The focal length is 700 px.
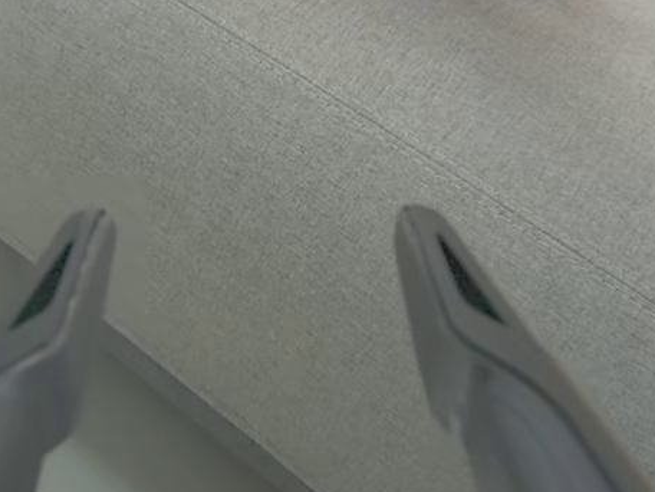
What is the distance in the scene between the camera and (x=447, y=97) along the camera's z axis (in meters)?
0.35

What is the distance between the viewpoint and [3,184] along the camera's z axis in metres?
0.44

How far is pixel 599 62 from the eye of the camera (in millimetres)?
395

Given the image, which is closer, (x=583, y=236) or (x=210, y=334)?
(x=583, y=236)

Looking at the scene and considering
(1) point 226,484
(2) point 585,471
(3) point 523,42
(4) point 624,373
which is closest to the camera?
(2) point 585,471

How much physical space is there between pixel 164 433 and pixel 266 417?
0.16 meters

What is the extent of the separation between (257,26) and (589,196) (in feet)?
0.59

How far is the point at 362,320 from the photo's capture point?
35.8 centimetres

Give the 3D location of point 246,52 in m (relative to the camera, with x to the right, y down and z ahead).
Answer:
(-0.041, -0.099, 0.347)

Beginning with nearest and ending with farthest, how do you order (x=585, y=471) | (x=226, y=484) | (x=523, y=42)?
(x=585, y=471) → (x=523, y=42) → (x=226, y=484)

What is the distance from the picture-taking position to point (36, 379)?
7.7 centimetres

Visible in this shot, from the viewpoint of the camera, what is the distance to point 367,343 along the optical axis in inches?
14.32

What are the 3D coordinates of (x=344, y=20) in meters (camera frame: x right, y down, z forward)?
(0.009, -0.118, 0.359)

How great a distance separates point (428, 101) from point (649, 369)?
15.5 centimetres

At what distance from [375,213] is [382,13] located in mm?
111

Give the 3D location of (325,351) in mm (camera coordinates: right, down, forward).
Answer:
(-2, 54, 378)

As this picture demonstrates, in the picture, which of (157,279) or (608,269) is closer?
(608,269)

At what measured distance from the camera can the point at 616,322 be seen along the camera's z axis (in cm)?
33.2

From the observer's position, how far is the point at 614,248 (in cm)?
33.7

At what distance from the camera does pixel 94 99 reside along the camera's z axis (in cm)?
36.8

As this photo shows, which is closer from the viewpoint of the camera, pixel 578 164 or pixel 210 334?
pixel 578 164

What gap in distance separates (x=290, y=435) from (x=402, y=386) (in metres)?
0.09

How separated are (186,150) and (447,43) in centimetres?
14.7
